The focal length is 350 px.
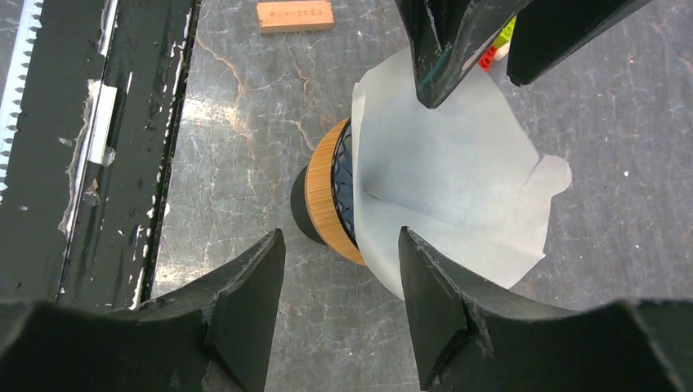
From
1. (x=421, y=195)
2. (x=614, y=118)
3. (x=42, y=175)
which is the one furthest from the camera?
(x=614, y=118)

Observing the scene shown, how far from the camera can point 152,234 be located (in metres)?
0.316

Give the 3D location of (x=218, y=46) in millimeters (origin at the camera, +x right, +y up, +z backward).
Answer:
(-122, 146, -340)

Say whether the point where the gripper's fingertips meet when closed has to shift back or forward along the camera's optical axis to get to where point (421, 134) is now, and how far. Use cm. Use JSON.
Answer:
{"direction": "forward", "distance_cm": 2.7}

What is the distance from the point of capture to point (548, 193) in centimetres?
15.7

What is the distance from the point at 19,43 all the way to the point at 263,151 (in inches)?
8.55

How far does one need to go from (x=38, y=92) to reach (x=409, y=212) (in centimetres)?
32.7

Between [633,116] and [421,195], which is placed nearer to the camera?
[421,195]

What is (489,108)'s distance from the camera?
6.39 inches

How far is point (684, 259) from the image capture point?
0.488 metres

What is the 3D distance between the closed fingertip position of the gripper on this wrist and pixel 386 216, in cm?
4.0

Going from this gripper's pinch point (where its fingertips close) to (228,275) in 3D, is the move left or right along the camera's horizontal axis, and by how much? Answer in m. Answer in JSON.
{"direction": "left", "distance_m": 0.030}

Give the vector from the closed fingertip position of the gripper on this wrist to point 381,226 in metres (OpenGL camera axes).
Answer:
(0.020, 0.002, -0.026)

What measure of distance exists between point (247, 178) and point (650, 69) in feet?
1.862

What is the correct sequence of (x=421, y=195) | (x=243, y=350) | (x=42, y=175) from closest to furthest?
1. (x=243, y=350)
2. (x=421, y=195)
3. (x=42, y=175)

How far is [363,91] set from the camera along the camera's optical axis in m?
0.150

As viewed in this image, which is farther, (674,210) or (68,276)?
(674,210)

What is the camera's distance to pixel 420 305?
108 millimetres

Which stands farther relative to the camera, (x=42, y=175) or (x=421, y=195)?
(x=42, y=175)

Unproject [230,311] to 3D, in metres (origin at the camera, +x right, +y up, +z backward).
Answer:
(-0.026, -0.025, -0.078)

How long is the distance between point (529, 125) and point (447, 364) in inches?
16.69

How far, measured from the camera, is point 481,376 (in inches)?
2.50

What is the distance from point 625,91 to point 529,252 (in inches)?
18.54

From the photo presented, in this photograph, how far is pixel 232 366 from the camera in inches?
3.16

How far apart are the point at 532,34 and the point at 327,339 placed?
308 mm

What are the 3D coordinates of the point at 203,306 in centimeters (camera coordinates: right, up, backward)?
(-2.9, -2.2, -7.2)

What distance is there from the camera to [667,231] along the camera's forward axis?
48.3 cm
